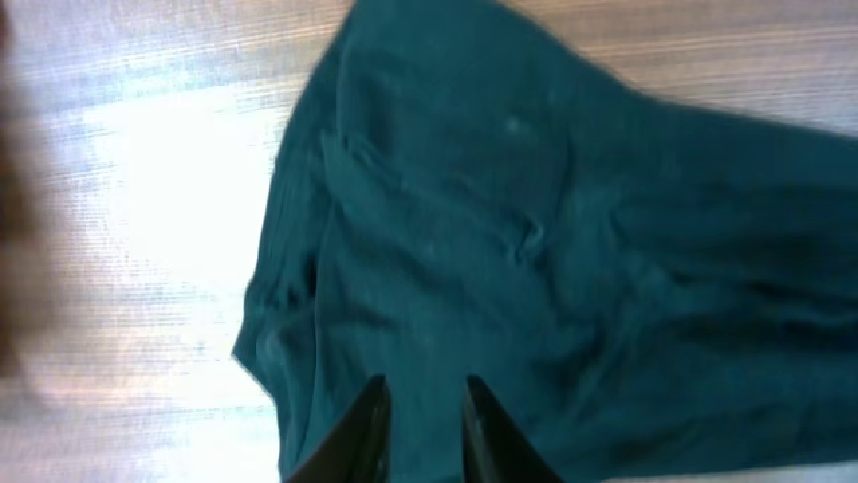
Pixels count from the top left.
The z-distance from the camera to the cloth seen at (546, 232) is 189 mm.
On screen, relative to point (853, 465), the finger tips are higher.
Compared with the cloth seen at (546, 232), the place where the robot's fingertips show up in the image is lower.
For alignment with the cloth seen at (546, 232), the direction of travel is right.
